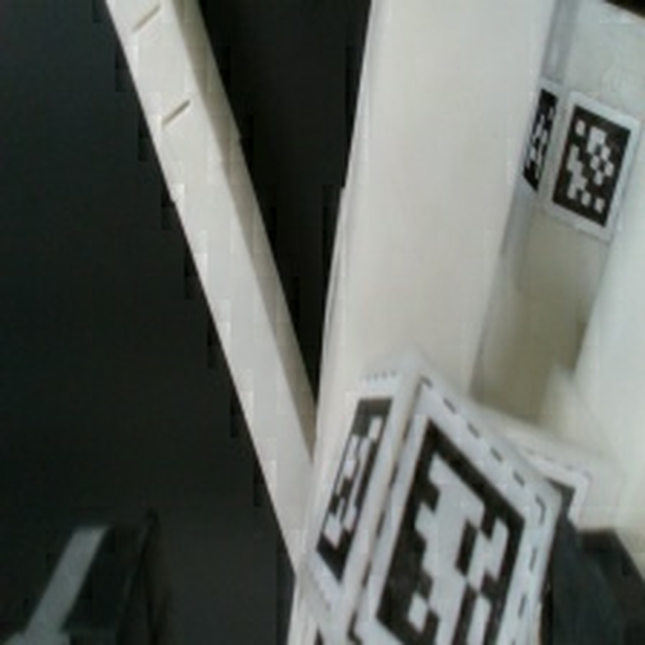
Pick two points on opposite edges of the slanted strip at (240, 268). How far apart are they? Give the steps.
Real size ≈ 3.0 cm
Opposite edges: (201, 282), (272, 258)
Apparent size = √((272 - 201)² + (282 - 258)²) = 75 px
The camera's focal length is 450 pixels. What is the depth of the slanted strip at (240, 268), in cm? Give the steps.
Depth = focal length · real size / apparent size = 450 · 3.0 / 75 = 18.0 cm
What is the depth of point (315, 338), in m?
0.204
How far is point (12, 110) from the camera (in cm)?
18.8
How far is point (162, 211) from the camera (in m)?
0.194
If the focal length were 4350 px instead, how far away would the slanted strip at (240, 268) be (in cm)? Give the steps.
Depth = focal length · real size / apparent size = 4350 · 3.0 / 75 = 174.0 cm
